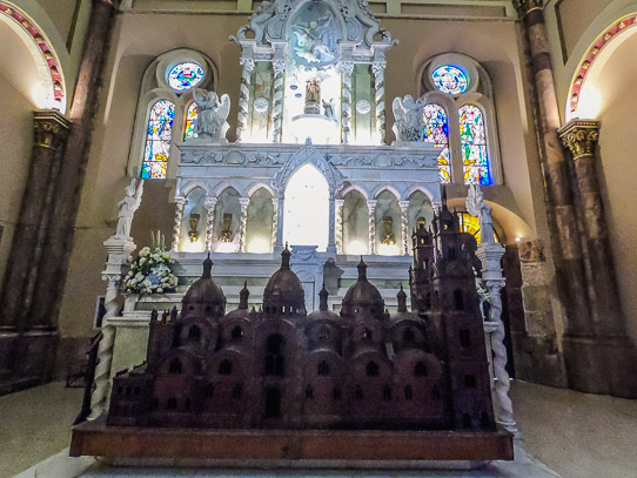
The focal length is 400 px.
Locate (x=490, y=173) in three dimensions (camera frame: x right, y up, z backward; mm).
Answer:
(4110, 1622, -9617)

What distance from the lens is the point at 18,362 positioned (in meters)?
6.90

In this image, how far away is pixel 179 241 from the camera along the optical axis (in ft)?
22.6

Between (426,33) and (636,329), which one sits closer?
(636,329)

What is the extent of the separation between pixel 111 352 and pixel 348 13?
25.7 ft

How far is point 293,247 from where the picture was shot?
636 cm

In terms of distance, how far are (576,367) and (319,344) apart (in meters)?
6.35

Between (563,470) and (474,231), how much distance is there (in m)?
6.12

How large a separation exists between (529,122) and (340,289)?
18.3 ft

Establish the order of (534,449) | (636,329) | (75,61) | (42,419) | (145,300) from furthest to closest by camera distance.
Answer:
(75,61) > (636,329) > (145,300) > (42,419) > (534,449)

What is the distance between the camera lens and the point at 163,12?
29.8ft

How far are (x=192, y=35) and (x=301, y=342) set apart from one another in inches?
359

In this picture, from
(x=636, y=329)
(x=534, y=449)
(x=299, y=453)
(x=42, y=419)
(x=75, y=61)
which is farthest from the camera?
(x=75, y=61)

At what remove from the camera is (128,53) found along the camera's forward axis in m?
9.11

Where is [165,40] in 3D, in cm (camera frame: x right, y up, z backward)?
(-374, 486, -927)

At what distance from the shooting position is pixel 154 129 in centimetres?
952

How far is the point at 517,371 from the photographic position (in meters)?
8.60

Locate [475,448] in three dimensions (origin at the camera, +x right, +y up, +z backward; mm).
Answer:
(937, -1237, -2570)

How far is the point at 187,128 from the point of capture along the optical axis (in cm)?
955

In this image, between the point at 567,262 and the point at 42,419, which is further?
the point at 567,262

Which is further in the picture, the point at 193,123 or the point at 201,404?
the point at 193,123

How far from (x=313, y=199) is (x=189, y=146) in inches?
95.2

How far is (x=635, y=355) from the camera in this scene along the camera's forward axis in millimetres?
6738
